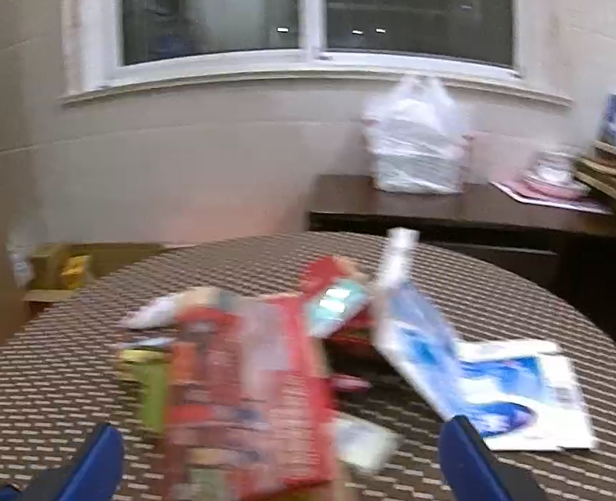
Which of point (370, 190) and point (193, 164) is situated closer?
point (370, 190)

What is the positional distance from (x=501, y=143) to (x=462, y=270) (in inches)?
35.02

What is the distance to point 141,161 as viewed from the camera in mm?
1291

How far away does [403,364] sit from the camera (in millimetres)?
217

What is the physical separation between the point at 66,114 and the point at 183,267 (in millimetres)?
1123

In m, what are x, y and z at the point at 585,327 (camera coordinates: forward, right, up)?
(0.347, 0.262, -0.063)

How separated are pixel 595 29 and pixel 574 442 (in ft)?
4.473

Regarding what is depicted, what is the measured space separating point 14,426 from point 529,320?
0.425m

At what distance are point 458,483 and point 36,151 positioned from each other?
1602 mm

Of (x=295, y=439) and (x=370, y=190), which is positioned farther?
(x=370, y=190)

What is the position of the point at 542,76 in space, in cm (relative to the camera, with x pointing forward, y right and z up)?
(113.8, 71.9, 55.4)

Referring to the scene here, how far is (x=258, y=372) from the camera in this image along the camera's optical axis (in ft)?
0.712

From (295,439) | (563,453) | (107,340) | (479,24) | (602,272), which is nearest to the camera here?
(295,439)

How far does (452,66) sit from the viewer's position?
1.203m

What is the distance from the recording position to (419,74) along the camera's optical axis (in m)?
1.039

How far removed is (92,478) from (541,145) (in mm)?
1375

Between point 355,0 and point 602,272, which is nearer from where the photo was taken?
point 602,272

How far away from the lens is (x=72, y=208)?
1360 mm

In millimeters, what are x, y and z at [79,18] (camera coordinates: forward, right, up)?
(1121, -699, 768)

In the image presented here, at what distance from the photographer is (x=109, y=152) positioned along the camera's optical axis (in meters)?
1.287

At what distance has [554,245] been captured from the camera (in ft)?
2.866

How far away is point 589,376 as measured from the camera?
28.2 cm

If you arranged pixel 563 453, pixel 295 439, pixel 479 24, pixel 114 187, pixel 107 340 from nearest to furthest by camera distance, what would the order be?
pixel 295 439
pixel 563 453
pixel 107 340
pixel 479 24
pixel 114 187
